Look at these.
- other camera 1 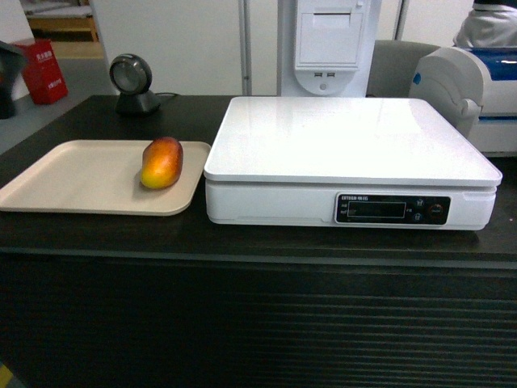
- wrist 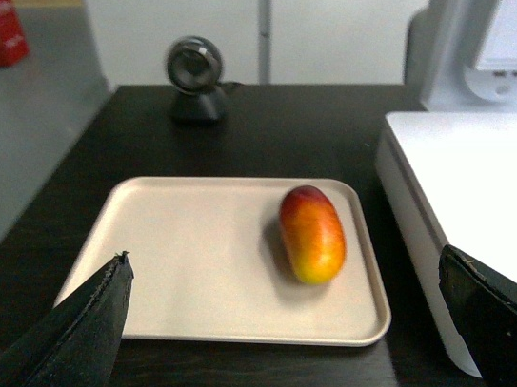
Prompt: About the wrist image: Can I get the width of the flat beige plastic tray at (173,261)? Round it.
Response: 30 cm

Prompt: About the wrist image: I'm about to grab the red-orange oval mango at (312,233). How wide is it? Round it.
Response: 6 cm

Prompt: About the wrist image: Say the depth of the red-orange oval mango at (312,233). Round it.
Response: 36 cm

